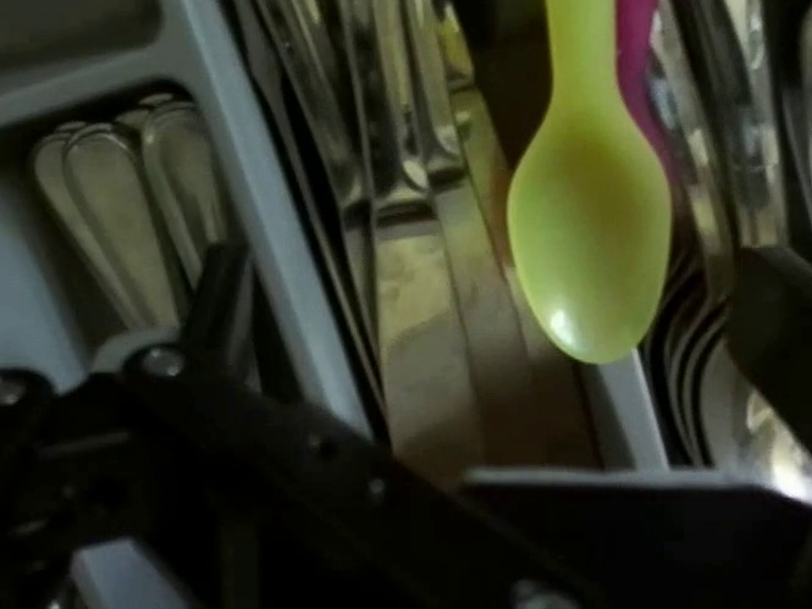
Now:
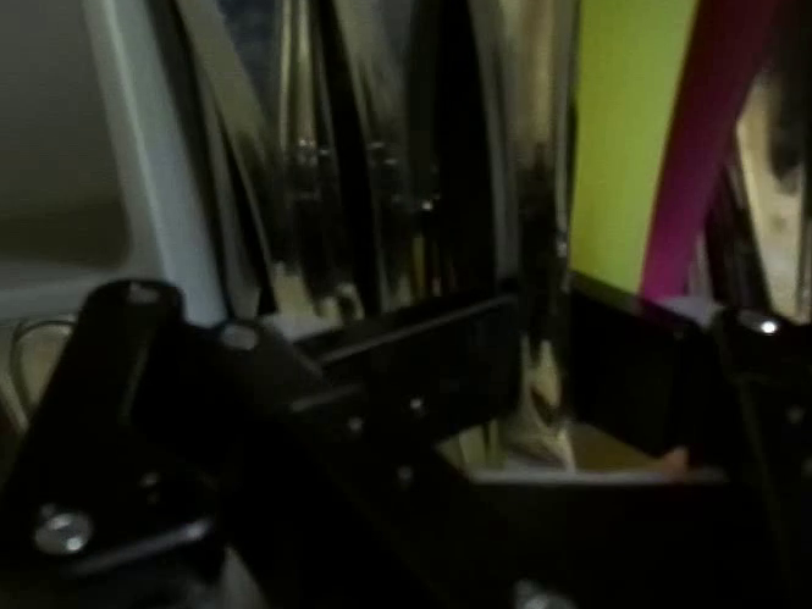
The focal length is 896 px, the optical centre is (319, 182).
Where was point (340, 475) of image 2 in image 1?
on the gripper
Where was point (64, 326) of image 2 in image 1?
[106, 133]
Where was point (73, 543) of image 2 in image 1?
on the gripper
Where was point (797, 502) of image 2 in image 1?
on the gripper
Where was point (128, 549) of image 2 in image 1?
on the gripper
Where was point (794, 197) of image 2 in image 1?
out of view
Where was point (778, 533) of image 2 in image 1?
on the gripper
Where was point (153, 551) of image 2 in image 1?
on the gripper
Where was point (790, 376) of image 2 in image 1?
on the gripper
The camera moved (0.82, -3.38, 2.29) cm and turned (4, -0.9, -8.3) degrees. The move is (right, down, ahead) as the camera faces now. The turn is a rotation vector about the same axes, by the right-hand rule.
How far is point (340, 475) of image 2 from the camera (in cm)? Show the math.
Same point in image 1: it moves with the camera, so can't triangulate
Estimated depth: about 8.8 cm
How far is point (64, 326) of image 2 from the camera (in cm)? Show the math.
Same point in image 1: (106, 133)
Lens distortion: small
Without the rotation = (106, 133) rotated by (-4, 0.9, 8.3) degrees = (126, 166)
Disparity in y = 166 - 326 = -160 px
Pixels from centre = 166 - 182 = -16 px
Depth = (focal length * move down - pixels from centre * move ahead) / disparity = (896 * (-3.38) - (-16) * 2.29) / (-160) = (-3028.48 - (-36.64)) / (-160) = -2991.84 / (-160) = 18.7 cm
